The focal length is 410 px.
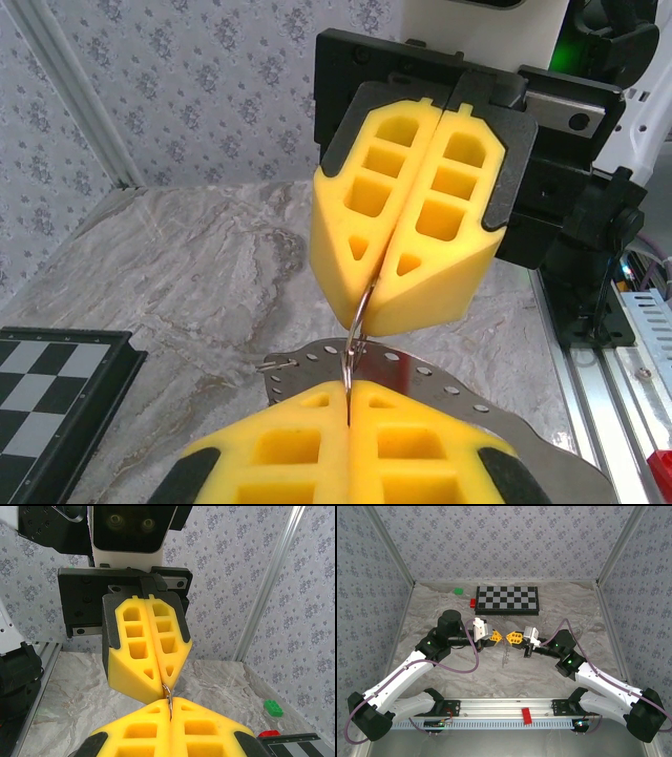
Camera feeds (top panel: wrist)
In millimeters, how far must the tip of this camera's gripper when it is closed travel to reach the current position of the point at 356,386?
10

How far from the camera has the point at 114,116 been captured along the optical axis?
778 millimetres

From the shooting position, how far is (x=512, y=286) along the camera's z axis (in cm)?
48.3

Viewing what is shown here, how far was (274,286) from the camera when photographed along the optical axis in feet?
1.769

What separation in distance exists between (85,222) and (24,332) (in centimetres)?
31.0

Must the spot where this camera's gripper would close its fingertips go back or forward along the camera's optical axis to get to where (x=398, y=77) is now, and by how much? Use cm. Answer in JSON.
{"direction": "forward", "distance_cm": 3.9}

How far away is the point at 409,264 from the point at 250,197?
2.089ft

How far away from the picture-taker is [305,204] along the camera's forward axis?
66.9 cm

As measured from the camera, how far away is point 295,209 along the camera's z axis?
659mm

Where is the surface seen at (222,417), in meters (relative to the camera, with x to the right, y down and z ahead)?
(-0.120, 0.166, 0.413)

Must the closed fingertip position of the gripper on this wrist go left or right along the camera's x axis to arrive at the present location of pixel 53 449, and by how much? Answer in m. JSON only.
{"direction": "left", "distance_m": 0.261}

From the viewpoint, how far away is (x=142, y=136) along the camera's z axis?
0.802 metres

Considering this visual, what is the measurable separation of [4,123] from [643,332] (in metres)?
0.896

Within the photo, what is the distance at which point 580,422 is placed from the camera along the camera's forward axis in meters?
0.360

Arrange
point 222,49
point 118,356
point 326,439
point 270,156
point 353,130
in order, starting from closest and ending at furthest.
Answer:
point 326,439 < point 353,130 < point 118,356 < point 222,49 < point 270,156

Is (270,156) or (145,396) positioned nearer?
(145,396)

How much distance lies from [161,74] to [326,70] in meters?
0.693

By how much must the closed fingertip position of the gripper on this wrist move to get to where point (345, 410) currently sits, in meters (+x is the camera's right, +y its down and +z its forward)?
(-0.001, -0.006, -0.017)

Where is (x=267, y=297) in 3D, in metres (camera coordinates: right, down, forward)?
(-0.093, 0.057, 0.526)

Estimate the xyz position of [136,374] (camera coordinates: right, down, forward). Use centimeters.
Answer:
(-23.2, 14.0, 46.5)

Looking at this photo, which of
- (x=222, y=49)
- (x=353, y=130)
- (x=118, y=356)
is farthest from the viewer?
(x=222, y=49)

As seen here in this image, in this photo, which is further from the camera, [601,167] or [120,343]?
[120,343]

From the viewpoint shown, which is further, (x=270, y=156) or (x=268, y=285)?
(x=270, y=156)

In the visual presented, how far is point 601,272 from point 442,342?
0.182 m

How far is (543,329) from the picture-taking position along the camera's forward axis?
1.429ft

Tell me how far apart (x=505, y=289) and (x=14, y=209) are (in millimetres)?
728

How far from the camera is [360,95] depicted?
122mm
